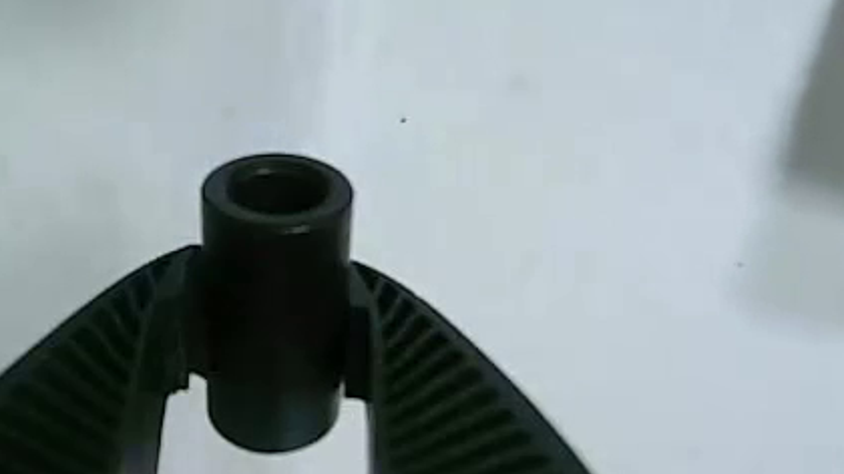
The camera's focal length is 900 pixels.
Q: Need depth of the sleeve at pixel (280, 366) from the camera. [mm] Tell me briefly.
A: The sleeve at pixel (280, 366) appears at a camera distance of 130 mm.
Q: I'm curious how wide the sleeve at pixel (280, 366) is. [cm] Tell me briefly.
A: A grasp on the sleeve at pixel (280, 366) requires a jaw opening of about 2.3 cm.
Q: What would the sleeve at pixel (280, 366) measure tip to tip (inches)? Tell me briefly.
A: The estimated length of the sleeve at pixel (280, 366) is 1.8 in.
